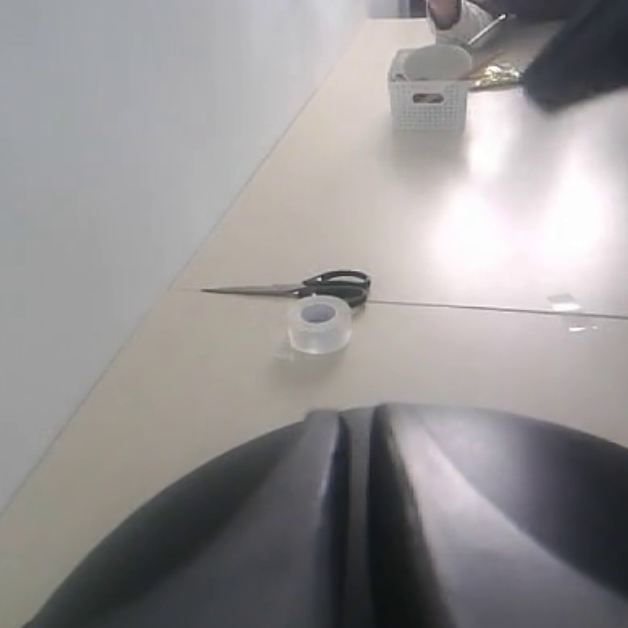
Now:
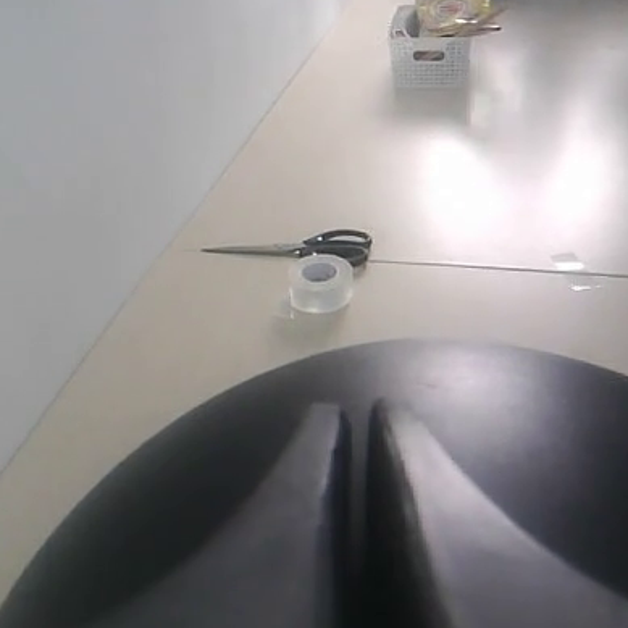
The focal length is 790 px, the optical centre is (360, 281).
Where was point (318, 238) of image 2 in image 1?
[318, 278]
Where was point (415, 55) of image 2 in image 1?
[415, 98]
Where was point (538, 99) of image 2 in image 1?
[535, 140]
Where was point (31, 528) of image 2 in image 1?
[27, 574]
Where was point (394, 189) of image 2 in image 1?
[393, 230]
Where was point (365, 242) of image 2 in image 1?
[364, 283]
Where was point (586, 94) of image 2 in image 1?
[582, 135]
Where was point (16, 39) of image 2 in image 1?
[23, 89]
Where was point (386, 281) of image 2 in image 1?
[384, 322]
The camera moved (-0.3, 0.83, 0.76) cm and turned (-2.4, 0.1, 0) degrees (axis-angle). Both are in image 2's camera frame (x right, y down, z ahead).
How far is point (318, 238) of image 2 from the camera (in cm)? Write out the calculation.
In image 1: (318, 278)
Lens distortion: small
Without the rotation = (318, 278) rotated by (2.4, -0.1, 0) degrees = (317, 245)
Parallax in y = 245 - 238 = 7 px, too small to triangulate
Estimated depth ≈ 94.1 cm
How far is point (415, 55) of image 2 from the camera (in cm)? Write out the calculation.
In image 1: (415, 98)
Lens distortion: small
Without the rotation = (415, 98) rotated by (2.4, -0.1, 0) degrees = (414, 63)
Parallax in y = 63 - 55 = 8 px, too small to triangulate
Estimated depth ≈ 132.6 cm
